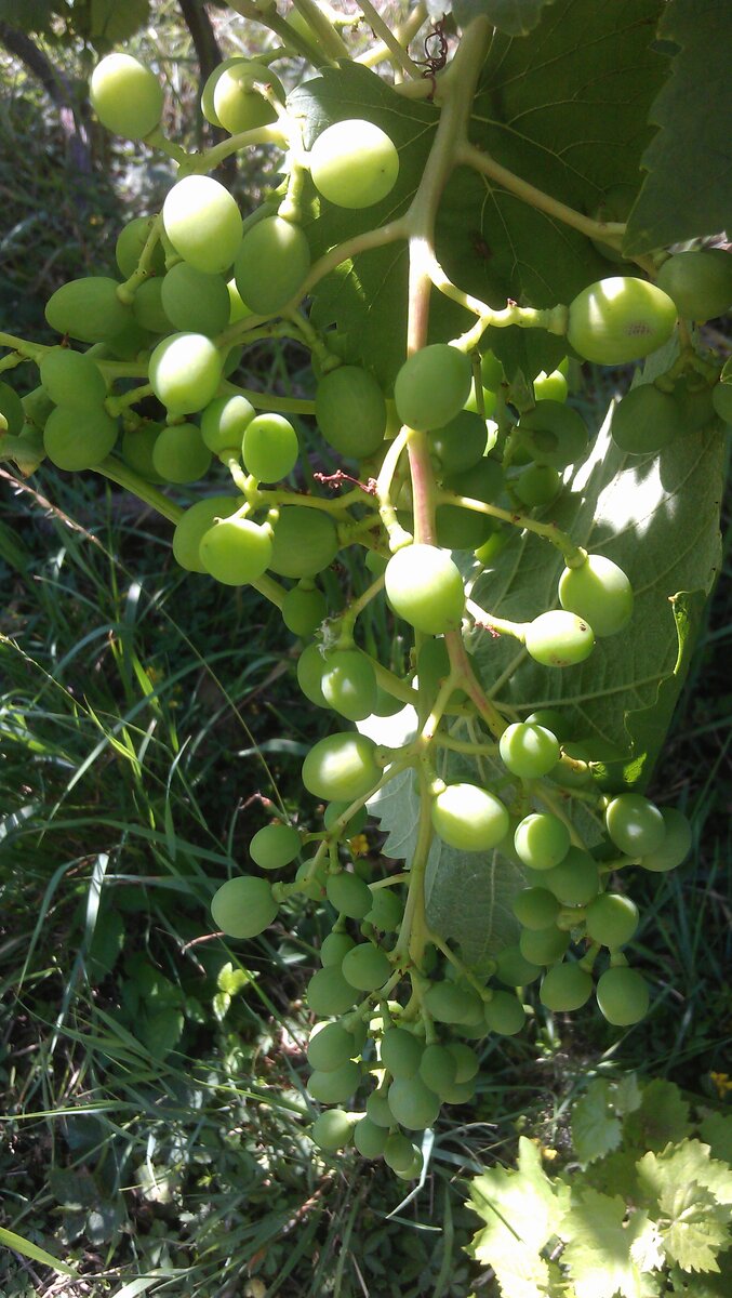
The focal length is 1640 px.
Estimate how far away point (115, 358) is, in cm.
27.0
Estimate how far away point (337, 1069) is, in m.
0.309
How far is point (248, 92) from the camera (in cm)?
26.6
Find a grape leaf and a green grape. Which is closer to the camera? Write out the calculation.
Grape leaf: pixel (660, 573), depth ≈ 29.3 cm
Green grape: pixel (620, 319), depth ≈ 23.9 cm
Comparison: 23.9 < 29.3
Answer: green grape
